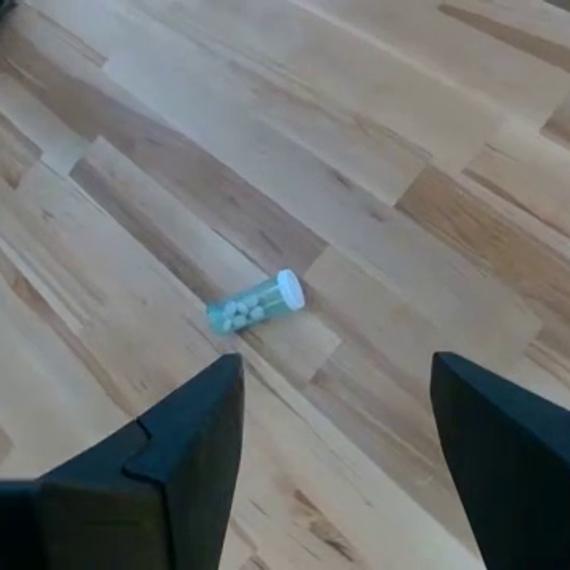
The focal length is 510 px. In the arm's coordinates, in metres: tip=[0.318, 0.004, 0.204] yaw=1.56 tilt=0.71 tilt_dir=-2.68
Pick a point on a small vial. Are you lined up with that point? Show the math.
Small vial: at (254, 304)
Spot straight below the gripper: (446, 405)
Offset right in the image: about -0.117 m
Offset up in the image: about 0.065 m
Image right, in the arm's axes = (cos(yaw), sin(yaw)) = (cos(1.56), sin(1.56)) = (0.011, 1.000)
Image up, in the arm's axes = (-sin(yaw), cos(yaw)) = (-1.000, 0.011)
Move = offset right * image right + offset up * image up = -0.117 * (0.011, 1.000) + 0.065 * (-1.000, 0.011) = (-0.066, -0.116) m
Target = tip + move = (0.318, 0.004) + (-0.066, -0.116) = (0.252, -0.112) m
Distance to move = sqrt((-0.066)^2 + (-0.116)^2) = 0.133 m
Lined up (within 0.02 m)? 0.133 >= 0.02, so no
